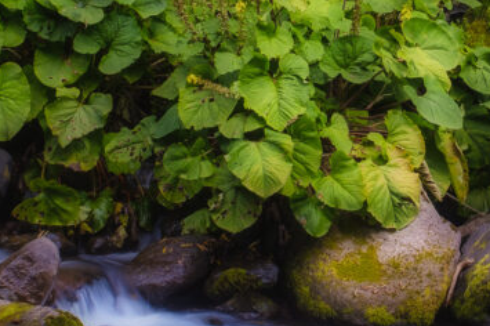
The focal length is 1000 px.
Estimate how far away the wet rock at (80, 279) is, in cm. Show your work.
Endpoints: (56, 275), (105, 275)
True span ≈ 27.7 cm
Apparent span = 105 - 56 = 49 px
Distance = focal length × true span / apparent span = 1000 × 27.7 / 49 = 565.3 cm
